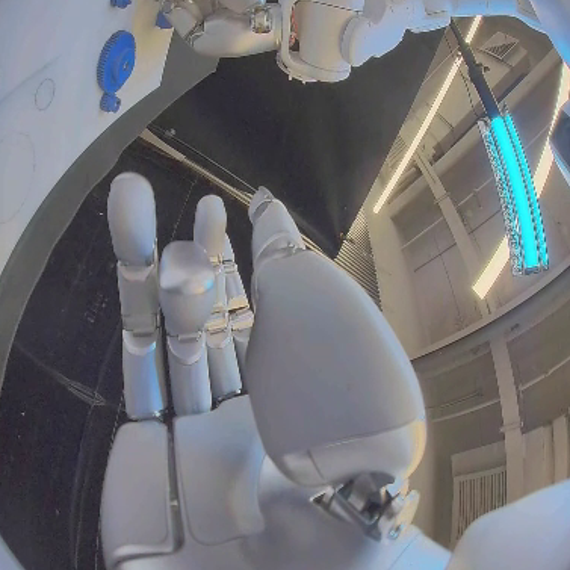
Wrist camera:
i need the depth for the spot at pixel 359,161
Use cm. Around 126.3 cm.
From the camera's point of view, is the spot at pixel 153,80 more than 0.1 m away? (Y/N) Y
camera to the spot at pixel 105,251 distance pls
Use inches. Its depth is about 22.3 in.
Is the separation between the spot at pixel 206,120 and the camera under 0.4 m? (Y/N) N
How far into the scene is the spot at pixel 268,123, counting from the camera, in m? About 1.031 m.
